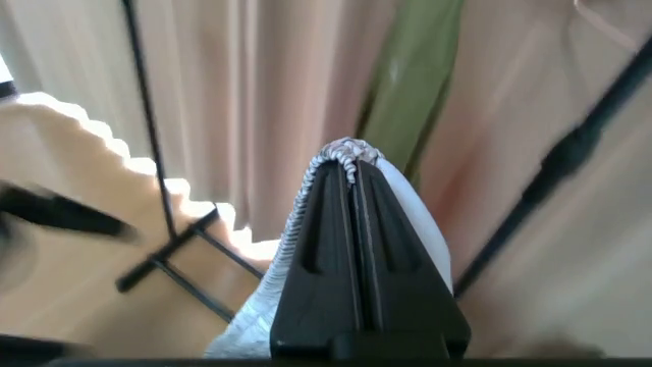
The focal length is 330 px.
Work out whether the spot at (x=585, y=276) or the spot at (x=221, y=94) is the more distant one.
Answer: spot at (x=221, y=94)
Can you estimate how far the spot at (x=221, y=94) is from the spot at (x=436, y=137)? (in mm) A rough figure will do. Digits only.
Answer: 475
Please report the distance between the lens and the spot at (x=63, y=324). (in mm) A rough figure will do. Digits only.
Answer: 810
hey which is further back, the spot at (x=459, y=219) or the spot at (x=611, y=189)
Answer: spot at (x=459, y=219)
How far away does the spot at (x=436, y=137) sit from the point where this was shot? (in mm) A rough figure will do. Digits only.
Answer: 579
